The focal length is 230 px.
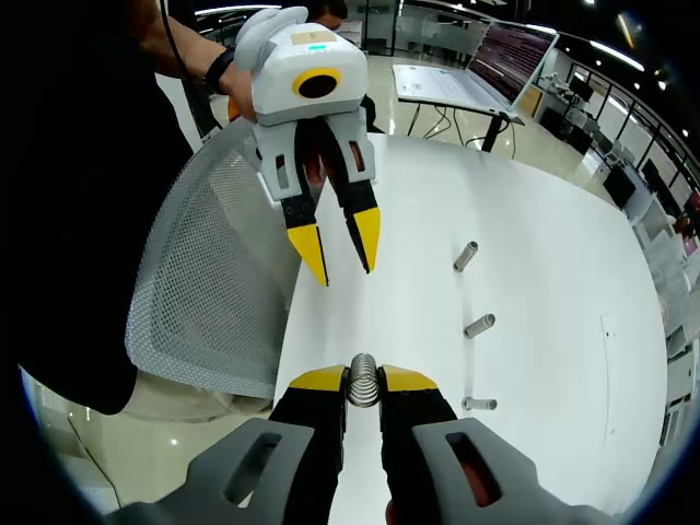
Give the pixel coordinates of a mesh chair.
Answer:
[207,275]

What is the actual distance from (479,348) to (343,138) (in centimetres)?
27.5

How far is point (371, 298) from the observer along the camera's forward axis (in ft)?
0.943

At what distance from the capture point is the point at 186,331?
0.516 feet

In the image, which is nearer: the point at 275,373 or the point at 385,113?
the point at 275,373

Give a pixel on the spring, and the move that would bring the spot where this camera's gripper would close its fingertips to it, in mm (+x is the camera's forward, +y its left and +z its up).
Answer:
[362,394], offset (-25, 2, 0)

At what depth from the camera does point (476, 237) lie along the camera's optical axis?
340mm

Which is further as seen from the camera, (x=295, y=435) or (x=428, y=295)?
(x=428, y=295)

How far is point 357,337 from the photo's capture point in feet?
0.859

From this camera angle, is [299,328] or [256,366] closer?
[256,366]

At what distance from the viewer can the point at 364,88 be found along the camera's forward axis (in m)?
0.120

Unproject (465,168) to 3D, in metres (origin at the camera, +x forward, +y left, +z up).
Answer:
(0.437, -0.232, 0.214)

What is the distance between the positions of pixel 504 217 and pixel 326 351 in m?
0.383

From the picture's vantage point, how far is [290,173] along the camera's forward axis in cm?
14.8

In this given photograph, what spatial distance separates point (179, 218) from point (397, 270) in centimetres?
27.3

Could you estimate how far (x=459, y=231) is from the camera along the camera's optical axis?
34.5cm

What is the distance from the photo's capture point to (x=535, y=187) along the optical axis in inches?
17.01

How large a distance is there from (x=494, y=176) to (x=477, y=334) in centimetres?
38.3

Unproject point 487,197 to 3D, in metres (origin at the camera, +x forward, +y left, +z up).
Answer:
(0.392, -0.252, 0.137)
